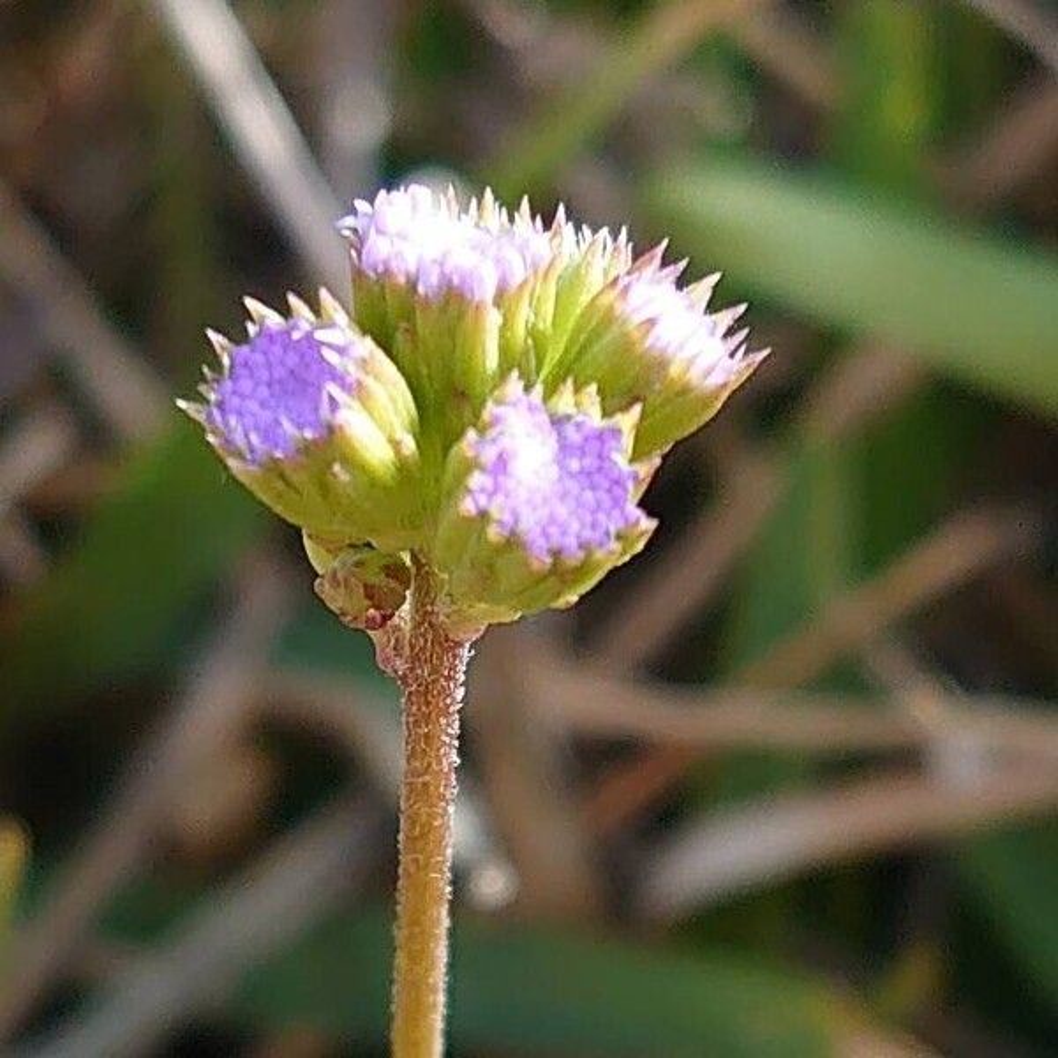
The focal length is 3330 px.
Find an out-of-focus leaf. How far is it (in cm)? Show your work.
Pixel: (547, 997)
Edge pixels: (251, 976), (838, 1013)
Apparent size = √((838 − 251)² + (1013 − 976)²) = 588 px
Physical size ≈ 1.6 cm
Distance from the camera = focal length × physical size ÷ apparent size = 3330 × 1.6 ÷ 588 = 9.1 cm
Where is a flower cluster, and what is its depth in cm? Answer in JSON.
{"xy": [471, 402], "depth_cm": 5.9}
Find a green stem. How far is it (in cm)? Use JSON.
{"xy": [427, 820], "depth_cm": 5.6}
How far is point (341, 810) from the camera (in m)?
0.097
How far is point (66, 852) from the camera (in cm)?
9.7
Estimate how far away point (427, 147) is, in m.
0.116
